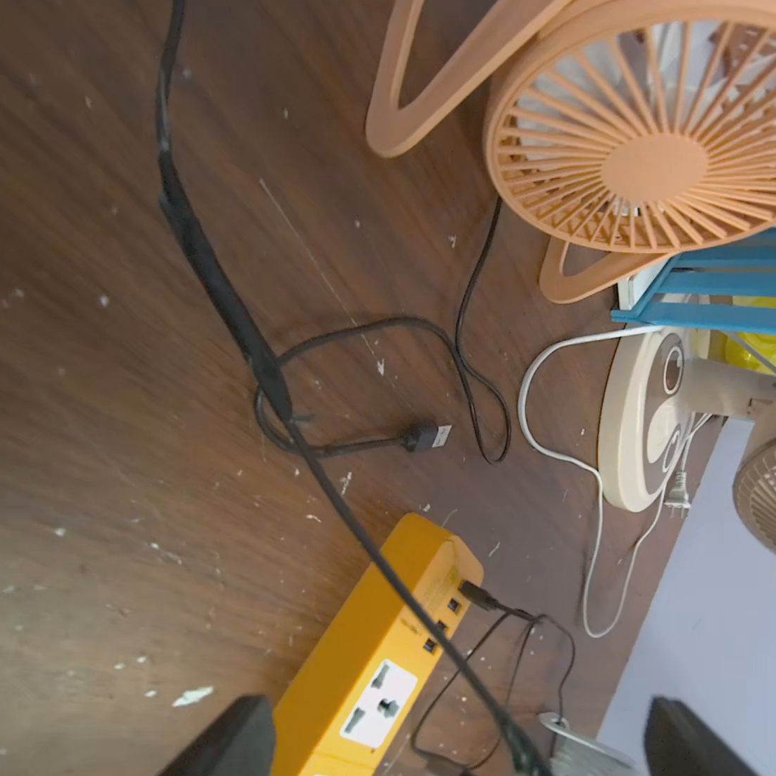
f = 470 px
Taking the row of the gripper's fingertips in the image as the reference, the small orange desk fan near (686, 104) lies above it.
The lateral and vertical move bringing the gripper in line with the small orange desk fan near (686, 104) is 8 centimetres right and 11 centimetres up.
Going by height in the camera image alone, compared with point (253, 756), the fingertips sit higher.
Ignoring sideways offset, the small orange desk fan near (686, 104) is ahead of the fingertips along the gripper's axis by 12 centimetres.
